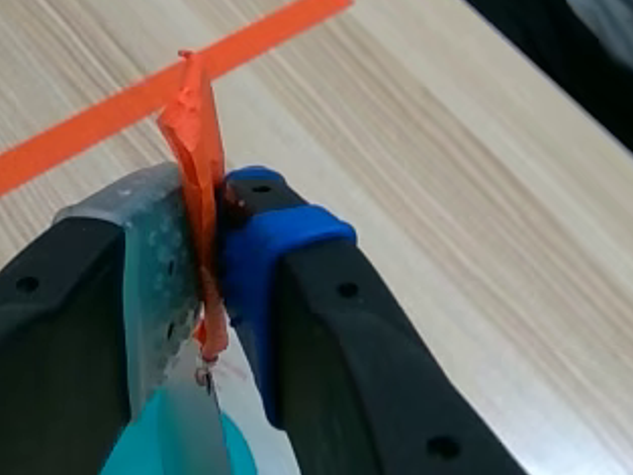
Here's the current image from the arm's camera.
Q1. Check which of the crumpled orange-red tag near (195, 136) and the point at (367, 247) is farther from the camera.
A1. Comparing the point at (367, 247) and the crumpled orange-red tag near (195, 136), the more distant object is the point at (367, 247).

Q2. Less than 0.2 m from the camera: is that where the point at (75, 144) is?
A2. no

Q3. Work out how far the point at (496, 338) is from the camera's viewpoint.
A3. The distance from the camera to the point at (496, 338) is 0.389 m.

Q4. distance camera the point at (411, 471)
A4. The distance between the lens and the point at (411, 471) is 0.066 m.

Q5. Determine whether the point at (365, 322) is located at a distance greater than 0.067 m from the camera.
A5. yes

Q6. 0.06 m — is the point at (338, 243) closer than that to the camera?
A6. no

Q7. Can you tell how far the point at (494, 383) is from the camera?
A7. The point at (494, 383) lies at roughly 0.378 m from the camera.

